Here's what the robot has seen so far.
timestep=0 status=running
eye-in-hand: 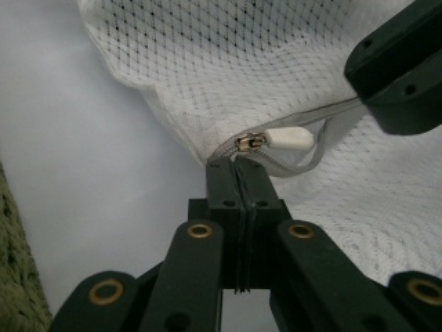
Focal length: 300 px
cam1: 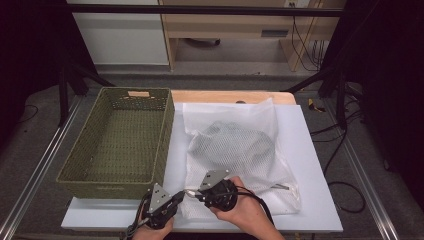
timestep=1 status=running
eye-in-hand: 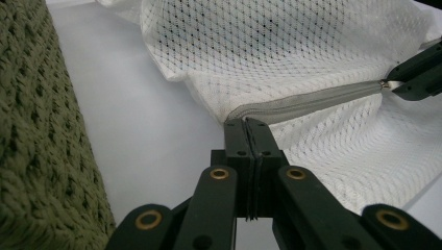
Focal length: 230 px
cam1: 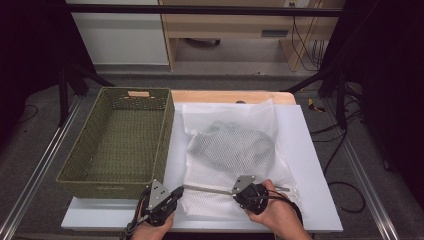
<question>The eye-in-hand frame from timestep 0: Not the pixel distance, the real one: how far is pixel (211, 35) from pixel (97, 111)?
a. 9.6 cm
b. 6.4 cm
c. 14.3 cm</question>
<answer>a</answer>
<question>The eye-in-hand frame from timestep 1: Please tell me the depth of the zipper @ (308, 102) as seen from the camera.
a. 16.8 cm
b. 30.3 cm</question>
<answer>a</answer>
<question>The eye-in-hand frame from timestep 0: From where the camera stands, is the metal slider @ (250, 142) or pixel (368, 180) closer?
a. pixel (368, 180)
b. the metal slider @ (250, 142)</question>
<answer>b</answer>
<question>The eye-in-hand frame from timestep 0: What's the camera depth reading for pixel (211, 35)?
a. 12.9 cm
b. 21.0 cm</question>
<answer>b</answer>
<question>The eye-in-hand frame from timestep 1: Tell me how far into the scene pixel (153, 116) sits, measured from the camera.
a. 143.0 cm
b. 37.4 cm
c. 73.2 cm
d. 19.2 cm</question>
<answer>d</answer>
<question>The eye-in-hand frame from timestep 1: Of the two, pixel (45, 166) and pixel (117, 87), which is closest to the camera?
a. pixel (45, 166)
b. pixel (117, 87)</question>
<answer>a</answer>
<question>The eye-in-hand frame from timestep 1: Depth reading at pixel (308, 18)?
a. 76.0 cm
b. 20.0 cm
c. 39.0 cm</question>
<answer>b</answer>
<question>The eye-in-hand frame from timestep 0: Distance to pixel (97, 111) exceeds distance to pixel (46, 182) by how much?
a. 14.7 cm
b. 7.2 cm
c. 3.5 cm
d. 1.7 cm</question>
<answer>c</answer>
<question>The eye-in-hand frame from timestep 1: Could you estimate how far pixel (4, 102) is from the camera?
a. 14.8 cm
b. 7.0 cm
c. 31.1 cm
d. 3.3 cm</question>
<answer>b</answer>
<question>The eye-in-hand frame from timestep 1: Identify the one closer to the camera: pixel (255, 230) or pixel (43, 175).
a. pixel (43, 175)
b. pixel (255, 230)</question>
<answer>a</answer>
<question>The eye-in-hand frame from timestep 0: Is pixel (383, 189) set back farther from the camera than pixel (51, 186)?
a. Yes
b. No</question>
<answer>a</answer>
